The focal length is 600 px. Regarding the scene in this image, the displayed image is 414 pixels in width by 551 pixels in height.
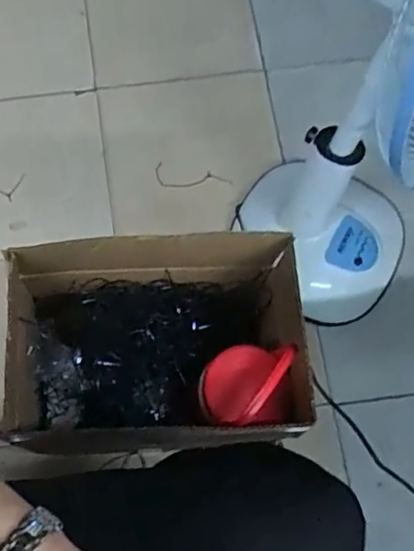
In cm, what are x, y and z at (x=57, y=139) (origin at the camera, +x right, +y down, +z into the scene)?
(-41.6, -37.1, 167.3)

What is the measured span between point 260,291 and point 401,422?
41.8 cm

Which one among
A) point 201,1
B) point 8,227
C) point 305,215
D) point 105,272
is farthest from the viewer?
point 201,1

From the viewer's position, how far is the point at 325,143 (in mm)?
1038

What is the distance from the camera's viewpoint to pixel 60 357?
1.05 meters

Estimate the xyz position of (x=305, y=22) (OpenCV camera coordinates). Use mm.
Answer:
(218, -570, 1459)

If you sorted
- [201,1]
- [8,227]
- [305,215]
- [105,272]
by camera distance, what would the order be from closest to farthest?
[105,272], [305,215], [8,227], [201,1]

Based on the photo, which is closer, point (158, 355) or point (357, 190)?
point (158, 355)

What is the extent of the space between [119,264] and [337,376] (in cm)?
51.0

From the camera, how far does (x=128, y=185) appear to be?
1347 mm

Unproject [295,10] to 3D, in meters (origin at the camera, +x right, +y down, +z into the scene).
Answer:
(0.196, -0.599, 1.466)

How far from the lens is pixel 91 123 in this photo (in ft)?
5.09

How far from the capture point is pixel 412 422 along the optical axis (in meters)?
1.22

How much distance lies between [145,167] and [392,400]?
728 mm

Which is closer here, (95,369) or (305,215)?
(95,369)

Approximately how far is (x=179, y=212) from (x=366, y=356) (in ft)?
1.66

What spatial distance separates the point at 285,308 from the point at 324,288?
22.1 centimetres

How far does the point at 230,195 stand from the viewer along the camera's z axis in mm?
1364

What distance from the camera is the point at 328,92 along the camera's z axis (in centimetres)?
142.4

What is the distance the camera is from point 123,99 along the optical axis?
1417 mm

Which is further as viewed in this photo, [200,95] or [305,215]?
[200,95]

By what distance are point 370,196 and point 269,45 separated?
483mm

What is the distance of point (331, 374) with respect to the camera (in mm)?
1212
